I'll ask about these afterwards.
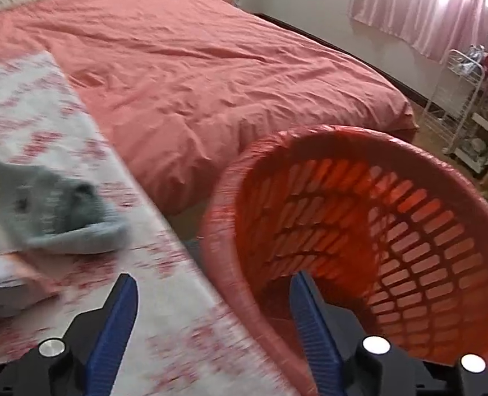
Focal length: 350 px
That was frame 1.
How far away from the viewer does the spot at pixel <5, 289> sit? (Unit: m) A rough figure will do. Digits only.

0.13

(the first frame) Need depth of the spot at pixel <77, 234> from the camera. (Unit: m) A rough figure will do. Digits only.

0.17

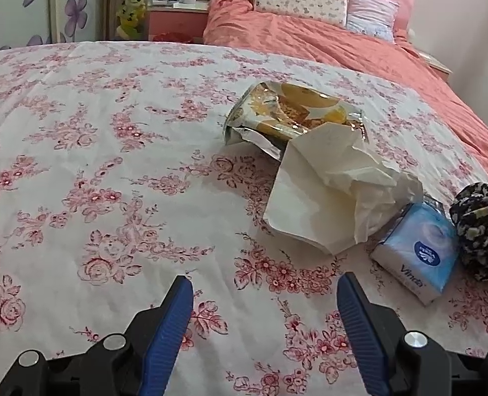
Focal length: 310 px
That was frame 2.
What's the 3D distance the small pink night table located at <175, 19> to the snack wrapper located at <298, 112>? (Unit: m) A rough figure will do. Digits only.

1.97

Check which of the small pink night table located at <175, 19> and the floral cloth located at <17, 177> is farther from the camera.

small pink night table

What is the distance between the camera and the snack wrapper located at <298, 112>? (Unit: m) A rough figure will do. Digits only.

0.24

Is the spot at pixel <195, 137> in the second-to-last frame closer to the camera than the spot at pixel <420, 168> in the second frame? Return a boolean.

False

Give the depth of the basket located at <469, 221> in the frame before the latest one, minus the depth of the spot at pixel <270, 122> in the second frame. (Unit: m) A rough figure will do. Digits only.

0.08

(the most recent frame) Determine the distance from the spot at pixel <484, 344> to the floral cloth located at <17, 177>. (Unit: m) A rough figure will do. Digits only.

0.36

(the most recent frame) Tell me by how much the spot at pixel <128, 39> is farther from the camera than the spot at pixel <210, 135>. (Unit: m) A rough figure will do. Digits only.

1.76

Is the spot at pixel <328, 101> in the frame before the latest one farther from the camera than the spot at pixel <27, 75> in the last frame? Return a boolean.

True

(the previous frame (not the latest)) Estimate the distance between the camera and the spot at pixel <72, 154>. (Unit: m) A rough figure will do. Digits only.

0.25

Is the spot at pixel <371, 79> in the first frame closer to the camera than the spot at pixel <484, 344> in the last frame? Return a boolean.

False

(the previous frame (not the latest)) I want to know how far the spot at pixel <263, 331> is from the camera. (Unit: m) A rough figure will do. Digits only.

0.18

